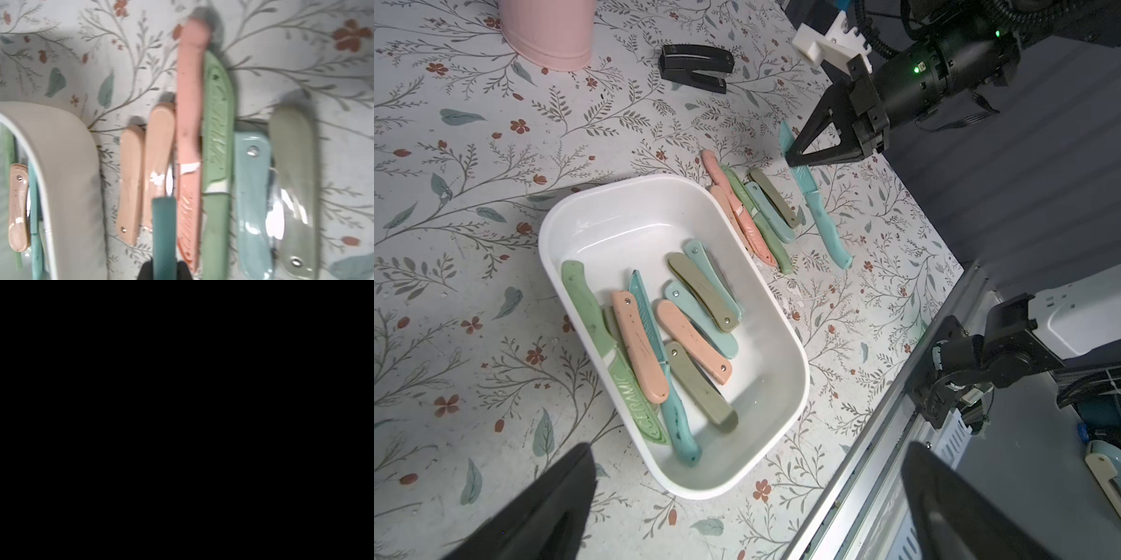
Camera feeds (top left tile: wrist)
Q1. At what distance from the camera does the teal knife at column 164, row 230 appear? Measure in cm.
A1. Approximately 8.3 centimetres.

Q2. Find the distance between the spot at column 90, row 87 and the camera. Measure in cm.
A2. Approximately 20.5 centimetres.

Q3. From the teal knife at column 164, row 230, how far is the spot at column 97, row 125? Measure in cm.
A3. Approximately 15.2 centimetres.

Q4. Find the difference in distance from the camera, the spot at column 97, row 125 versus the spot at column 63, row 171. Measure in cm.
A4. Approximately 4.0 centimetres.

Q5. What depth does the camera see the spot at column 171, row 7 at? Measure in cm.
A5. Approximately 16.1 centimetres.

Q6. how far the spot at column 142, row 229 from the spot at column 171, row 7
Measure in cm.
A6. Approximately 16.6 centimetres.

Q7. depth from camera for the spot at column 50, row 218
Measure in cm.
A7. Approximately 16.5 centimetres.

Q8. Camera distance of the spot at column 205, row 274? Measure in cm.
A8. Approximately 19.8 centimetres.

